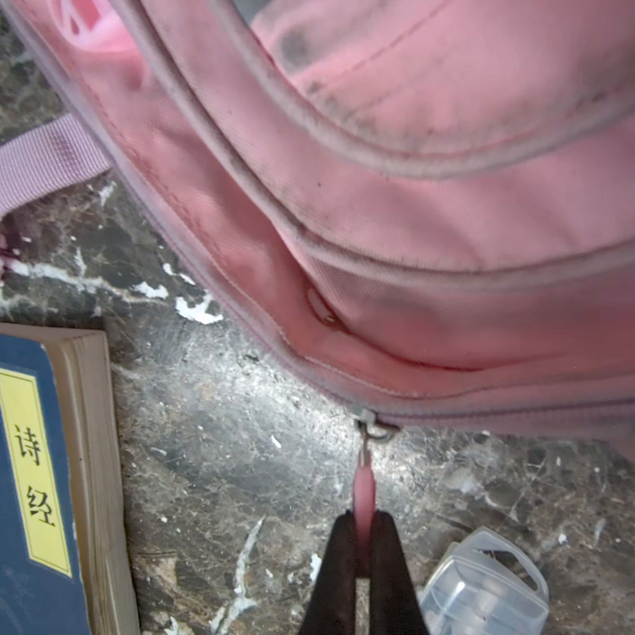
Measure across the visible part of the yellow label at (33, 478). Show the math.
True size ≈ 9.1 cm
Edge pixels: (13, 371), (50, 567)
Apparent size = √((50 − 13)² + (567 − 371)²) = 199 px
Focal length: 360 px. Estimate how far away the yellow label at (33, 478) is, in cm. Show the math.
Distance = focal length × true size ÷ apparent size = 360 × 9.1 ÷ 199 = 16.5 cm
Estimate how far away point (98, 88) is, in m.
0.108
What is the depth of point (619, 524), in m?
0.135
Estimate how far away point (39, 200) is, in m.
0.151
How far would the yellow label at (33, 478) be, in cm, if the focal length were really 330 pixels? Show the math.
Distance = focal length × true size ÷ apparent size = 330 × 9.1 ÷ 199 = 15.1 cm
